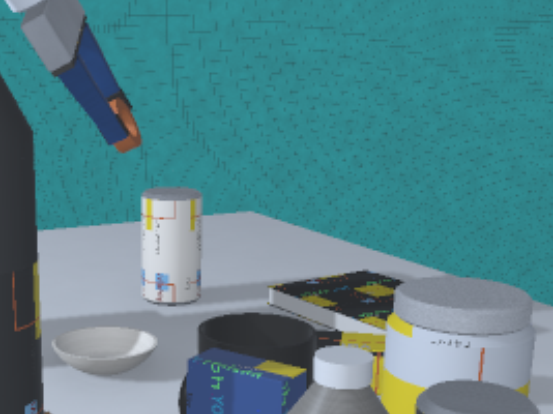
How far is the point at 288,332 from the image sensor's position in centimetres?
72.6

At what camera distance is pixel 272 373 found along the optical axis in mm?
560

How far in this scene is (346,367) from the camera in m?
0.473

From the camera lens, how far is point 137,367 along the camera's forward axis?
0.835 metres

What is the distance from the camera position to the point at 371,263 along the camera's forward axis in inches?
49.51

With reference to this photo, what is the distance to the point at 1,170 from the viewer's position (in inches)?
20.67
